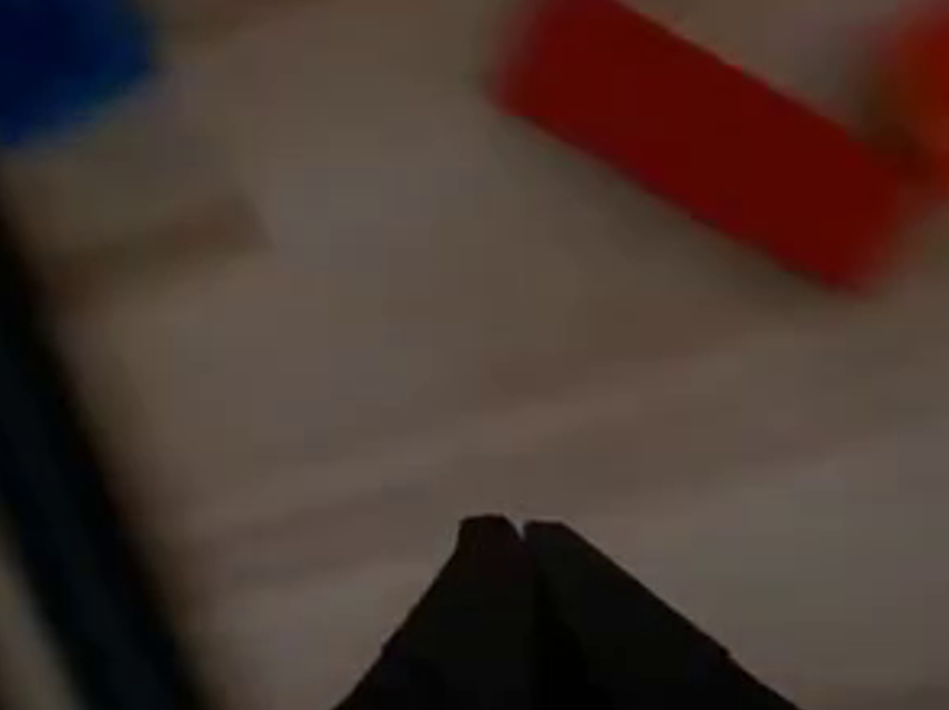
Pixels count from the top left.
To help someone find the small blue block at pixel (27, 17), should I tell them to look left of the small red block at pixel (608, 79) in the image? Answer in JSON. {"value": "yes"}
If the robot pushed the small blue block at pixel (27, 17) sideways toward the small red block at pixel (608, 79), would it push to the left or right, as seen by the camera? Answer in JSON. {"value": "right"}
